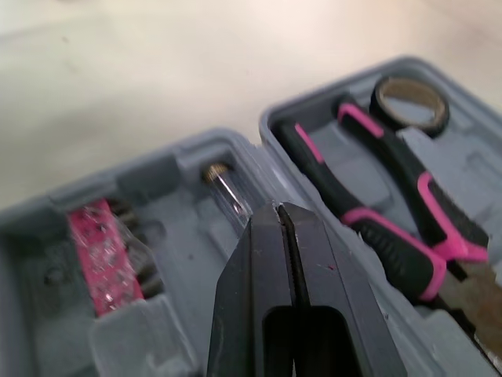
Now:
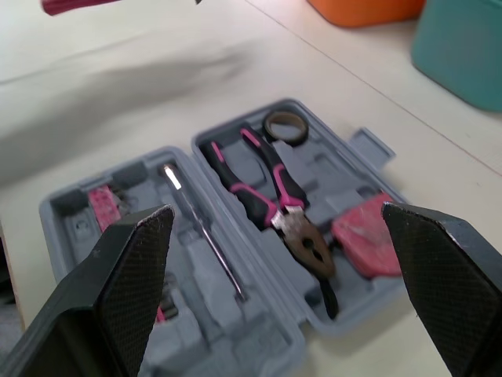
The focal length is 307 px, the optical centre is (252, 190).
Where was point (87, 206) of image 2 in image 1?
[66, 239]
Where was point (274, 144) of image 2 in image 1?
[403, 136]
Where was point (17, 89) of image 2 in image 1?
out of view
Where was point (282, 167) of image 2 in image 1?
[430, 179]
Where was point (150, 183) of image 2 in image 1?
[185, 196]
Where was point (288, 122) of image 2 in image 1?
[410, 95]
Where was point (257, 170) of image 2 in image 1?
[376, 179]
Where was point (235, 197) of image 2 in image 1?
[358, 236]
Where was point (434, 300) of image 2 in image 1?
on the gripper
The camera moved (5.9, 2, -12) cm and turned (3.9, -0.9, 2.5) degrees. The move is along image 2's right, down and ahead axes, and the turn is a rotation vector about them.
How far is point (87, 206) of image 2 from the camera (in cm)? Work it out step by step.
Same point in image 1: (66, 239)
Lens distortion: small
With the camera's turn undone = (66, 239) rotated by (-3.9, 0.9, -2.5) degrees = (73, 268)
Parallax in y = 268 - 206 = 62 px
Pixels from centre = 268 - 190 = 78 px
Depth = (focal length * move down - pixels from centre * move ahead) / parallax = (307 * 2 - 78 * (-12)) / 62 = (614 - (-936)) / 62 = 1550 / 62 = 25.0 cm
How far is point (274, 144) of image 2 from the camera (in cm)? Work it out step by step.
Same point in image 1: (403, 136)
Lens distortion: small
With the camera's turn undone = (403, 136) rotated by (-3.9, 0.9, -2.5) degrees = (405, 150)
Parallax in x = 405 - 274 = 131 px
Pixels from centre = 405 - 252 = 153 px
Depth = (focal length * move right - pixels from centre * move ahead) / parallax = (307 * 5.9 - 153 * (-12)) / 131 = (1811.3 - (-1836)) / 131 = 3647.3 / 131 = 27.8 cm
